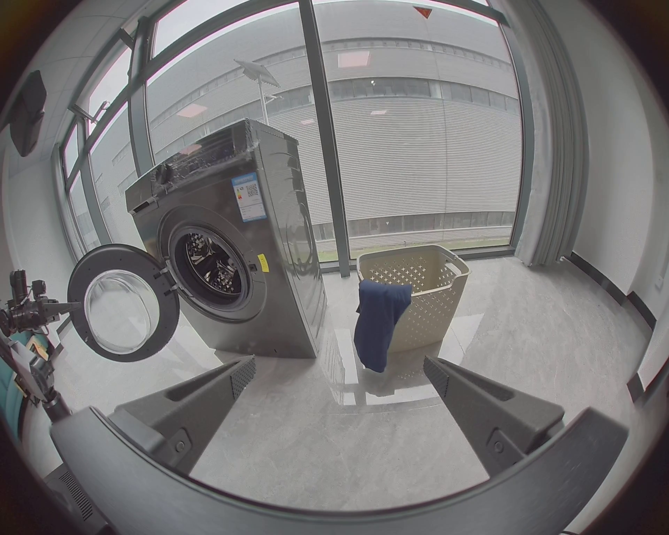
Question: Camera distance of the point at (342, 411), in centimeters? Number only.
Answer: 50.8

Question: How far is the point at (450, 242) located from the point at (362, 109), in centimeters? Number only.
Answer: 108.8

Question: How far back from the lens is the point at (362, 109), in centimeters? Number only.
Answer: 85.1

